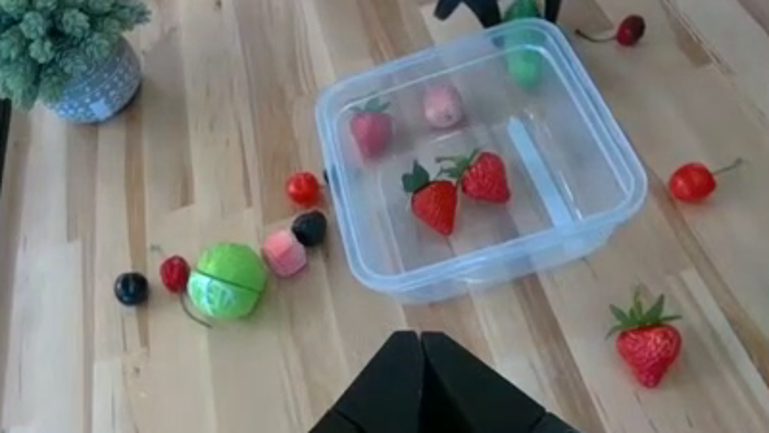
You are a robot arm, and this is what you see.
Should you shift left or right to be lined up with the strawberry located at (646, 337)?
Answer:
Right.
Going 0.1 m along the direction the fingers point: short of the strawberry located at (646, 337) still? Write 1 for yes and 0 for no.
Answer:
1
